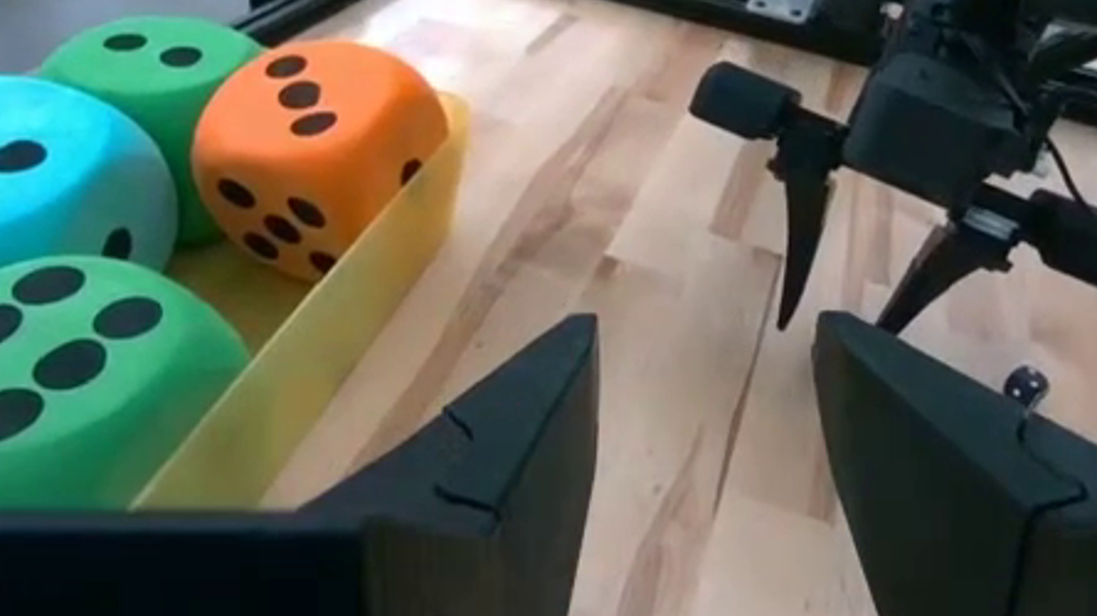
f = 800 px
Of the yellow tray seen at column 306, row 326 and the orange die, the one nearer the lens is the yellow tray.
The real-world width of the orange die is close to 4 inches.
